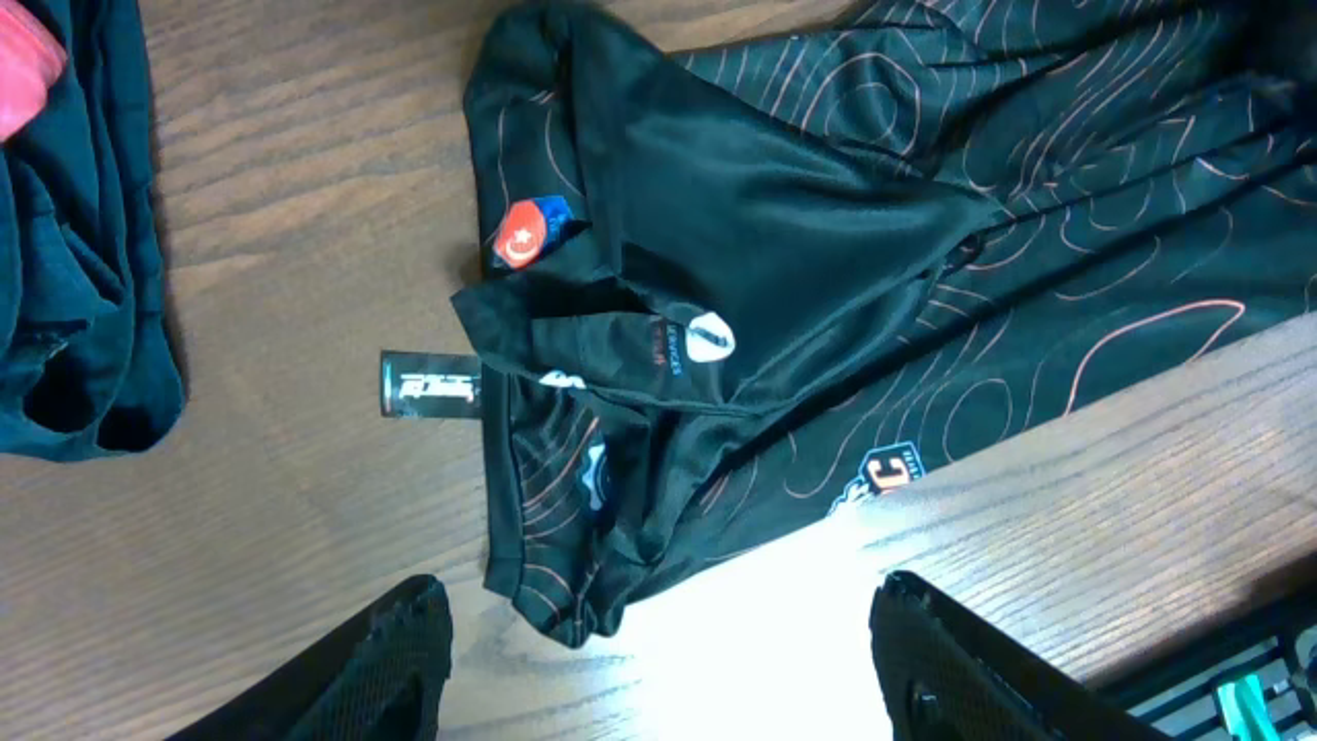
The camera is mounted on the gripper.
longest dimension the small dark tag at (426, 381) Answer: Approx. 0.044 meters
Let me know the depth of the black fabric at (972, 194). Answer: Approx. 0.300 meters
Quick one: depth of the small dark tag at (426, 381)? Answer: Approx. 0.313 meters
